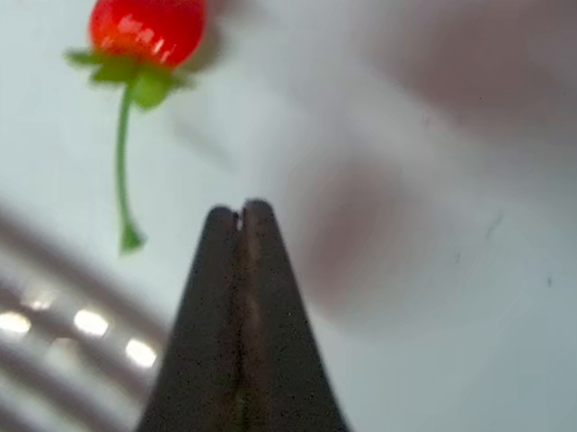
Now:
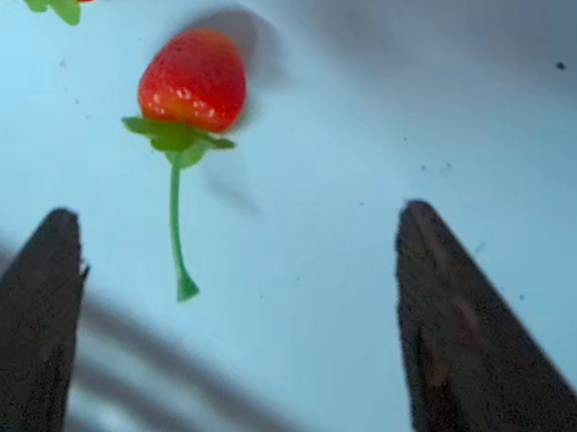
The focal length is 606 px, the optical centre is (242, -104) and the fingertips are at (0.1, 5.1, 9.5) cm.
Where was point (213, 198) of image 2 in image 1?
[178, 143]
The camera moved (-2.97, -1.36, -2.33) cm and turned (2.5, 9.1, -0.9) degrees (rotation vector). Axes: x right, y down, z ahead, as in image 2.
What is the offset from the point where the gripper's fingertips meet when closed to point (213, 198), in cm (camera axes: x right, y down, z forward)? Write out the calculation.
In image 1: (178, 143)
Lens distortion: small
Without the rotation = (178, 143) rotated by (-2.5, -9.1, 0.9) degrees = (72, 181)
Disparity in x = 72 - 213 = -141 px
Pixels from centre = 72 - 242 = -170 px
Depth = (focal length × move right - pixels from centre × move ahead) / disparity = (606 × (-2.97) - (-170) × (-2.33)) / (-141) = (-1799.82 - 396.1) / (-141) = -2195.92 / (-141) = 15.6 cm
Right of the camera ≈ -0.7 cm
Down from the camera ≈ 7.3 cm
Offset = (right, down, depth) - fingertips = (-0.7, 7.3, 15.6) - (0.1, 5.1, 9.5) = (-0.8, 2.2, 6.1) cm
Would closing now pinch that exact spot? no
